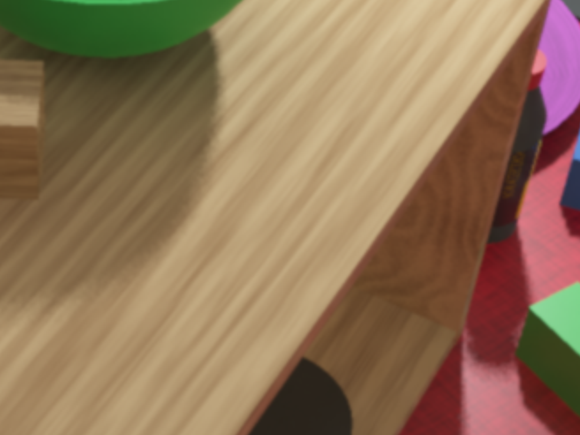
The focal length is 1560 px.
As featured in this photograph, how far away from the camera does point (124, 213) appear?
25.30 inches

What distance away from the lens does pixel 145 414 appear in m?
0.569

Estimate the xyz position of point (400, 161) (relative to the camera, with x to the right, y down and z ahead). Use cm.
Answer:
(4.8, -2.4, 68.2)

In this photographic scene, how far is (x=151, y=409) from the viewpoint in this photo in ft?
1.872

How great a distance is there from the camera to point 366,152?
0.684 m

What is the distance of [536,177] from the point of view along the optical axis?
1.073 meters

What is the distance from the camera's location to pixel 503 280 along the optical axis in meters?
1.001

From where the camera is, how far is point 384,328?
37.20 inches

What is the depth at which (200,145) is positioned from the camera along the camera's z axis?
0.677m

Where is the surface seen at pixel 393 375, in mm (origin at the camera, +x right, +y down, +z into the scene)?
(60, 93, 919)

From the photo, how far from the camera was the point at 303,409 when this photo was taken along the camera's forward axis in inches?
34.98
